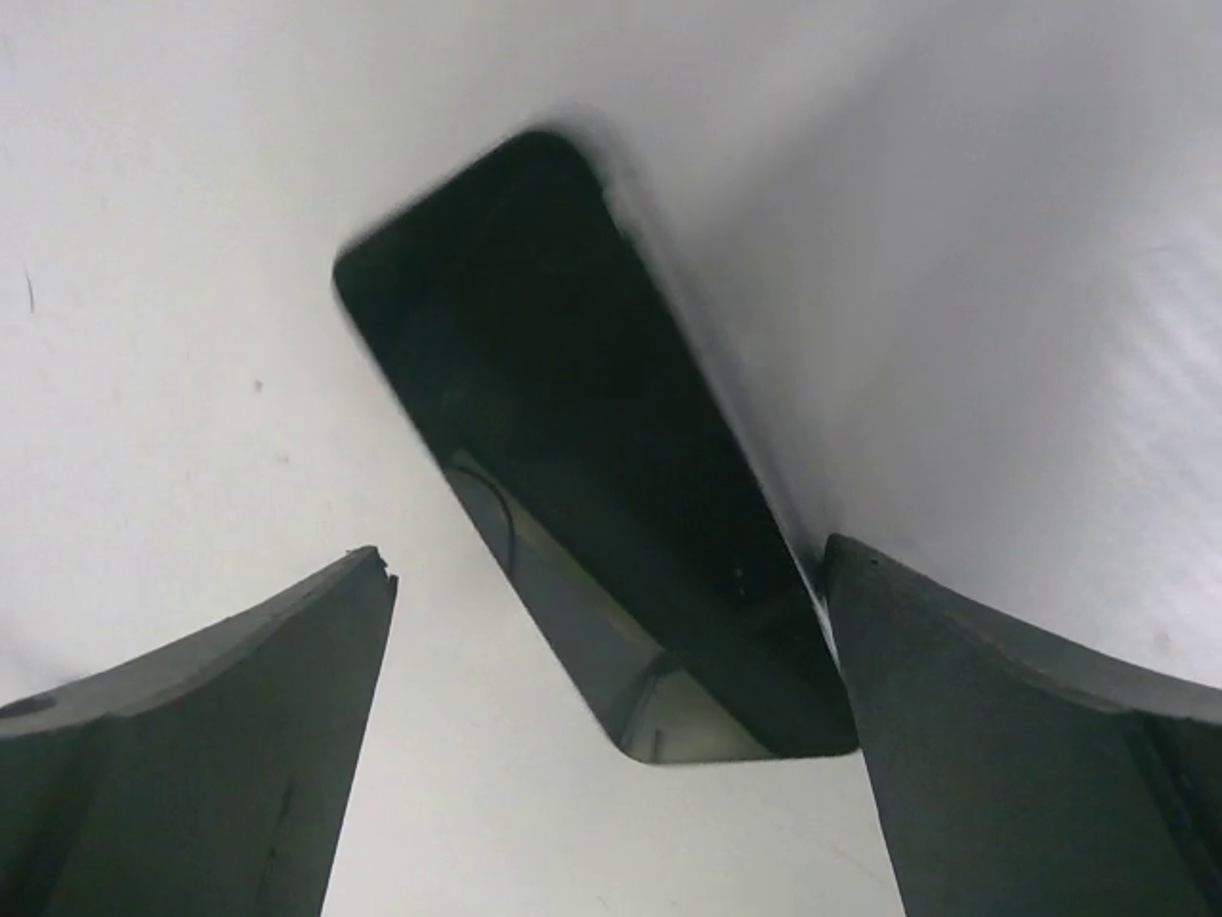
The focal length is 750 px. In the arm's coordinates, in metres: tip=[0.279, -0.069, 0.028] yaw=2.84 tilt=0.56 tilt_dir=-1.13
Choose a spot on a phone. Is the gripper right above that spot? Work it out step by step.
Phone: pixel (571, 421)
Spot straight below the gripper: (628, 526)
Gap right in the picture: about -0.012 m
Gap up in the picture: about 0.024 m
Picture right, in the arm's axes = (cos(yaw), sin(yaw)) = (cos(2.84), sin(2.84)) = (-0.955, 0.297)
Picture up, in the arm's axes = (-sin(yaw), cos(yaw)) = (-0.297, -0.955)
Move = gap right * picture right + gap up * picture up = -0.012 * (-0.955, 0.297) + 0.024 * (-0.297, -0.955) = (0.004, -0.026) m
Target = tip + move = (0.279, -0.069) + (0.004, -0.026) = (0.283, -0.095) m
Distance to move = sqrt(0.004^2 + (-0.026)^2) = 0.026 m
Lined up (within 0.02 m)? 0.026 >= 0.02, so no
